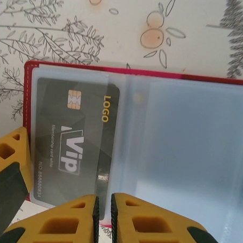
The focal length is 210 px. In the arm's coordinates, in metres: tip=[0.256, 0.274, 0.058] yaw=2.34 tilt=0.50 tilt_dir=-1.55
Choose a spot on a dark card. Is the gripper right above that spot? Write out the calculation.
Dark card: at (77, 144)
Going straight down, the gripper lands at: (130, 173)
Offset right in the image ≈ -0.032 m
Offset up in the image ≈ 0.019 m
Image right, in the arm's axes = (cos(yaw), sin(yaw)) = (cos(2.34), sin(2.34)) = (-0.696, 0.718)
Image up, in the arm's axes = (-sin(yaw), cos(yaw)) = (-0.718, -0.696)
Move = offset right · image right + offset up · image up = -0.032 · (-0.696, 0.718) + 0.019 · (-0.718, -0.696) = (0.009, -0.036) m
Goal = tip + move = (0.256, 0.274) + (0.009, -0.036) = (0.265, 0.238) m
Distance to move = √(0.009² + (-0.036)²) = 0.037 m
Lined up (within 0.02 m)? 0.037 ≥ 0.02, so no
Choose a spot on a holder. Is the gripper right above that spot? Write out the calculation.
Holder: at (189, 160)
Going straight down, the gripper lands at: (130, 173)
Offset right in the image ≈ 0.034 m
Offset up in the image ≈ 0.011 m
Image right, in the arm's axes = (cos(yaw), sin(yaw)) = (cos(2.34), sin(2.34)) = (-0.696, 0.718)
Image up, in the arm's axes = (-sin(yaw), cos(yaw)) = (-0.718, -0.696)
Move = offset right · image right + offset up · image up = 0.034 · (-0.696, 0.718) + 0.011 · (-0.718, -0.696) = (-0.032, 0.017) m
Goal = tip + move = (0.256, 0.274) + (-0.032, 0.017) = (0.224, 0.291) m
Distance to move = √((-0.032)² + 0.017²) = 0.036 m
Lined up (within 0.02 m)? 0.036 ≥ 0.02, so no
